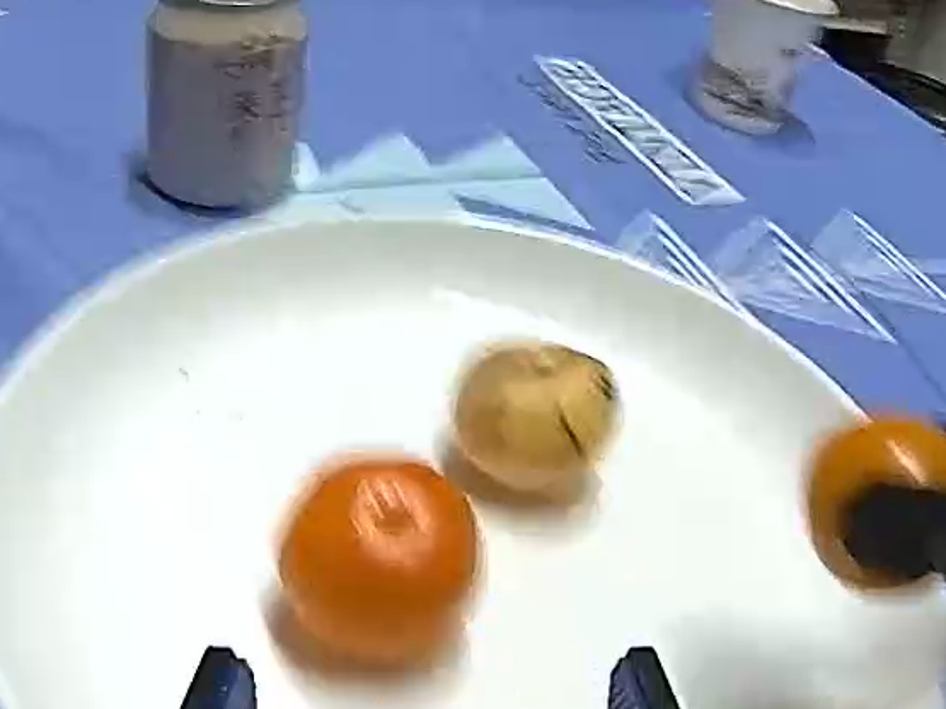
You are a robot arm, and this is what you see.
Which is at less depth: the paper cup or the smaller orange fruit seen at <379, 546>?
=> The smaller orange fruit
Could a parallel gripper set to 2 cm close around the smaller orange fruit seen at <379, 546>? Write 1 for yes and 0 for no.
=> 0
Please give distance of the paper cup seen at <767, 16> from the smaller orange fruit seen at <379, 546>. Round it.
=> 43 cm
